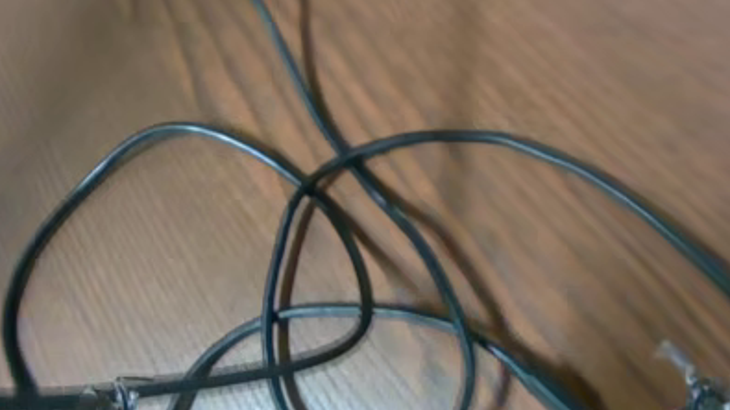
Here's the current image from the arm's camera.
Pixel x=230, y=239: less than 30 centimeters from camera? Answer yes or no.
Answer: yes
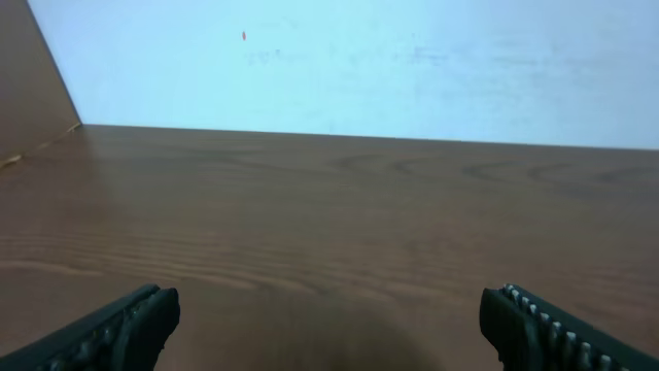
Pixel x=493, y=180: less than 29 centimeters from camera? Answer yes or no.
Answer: no
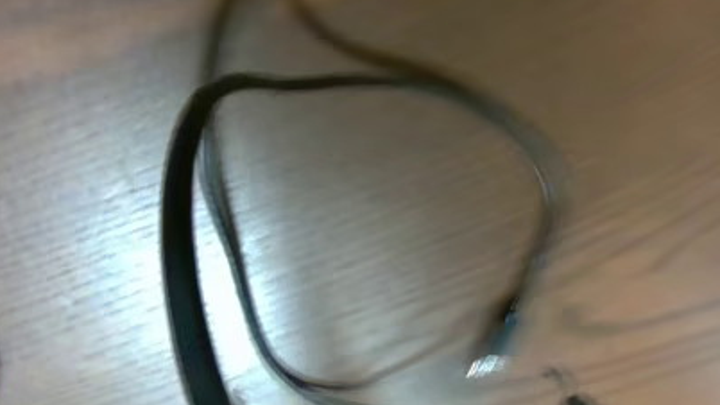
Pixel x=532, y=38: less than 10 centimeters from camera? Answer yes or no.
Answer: no
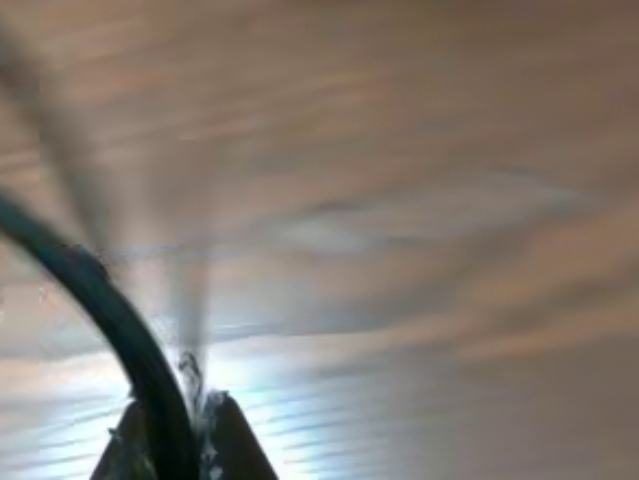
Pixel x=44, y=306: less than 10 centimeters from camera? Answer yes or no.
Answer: no
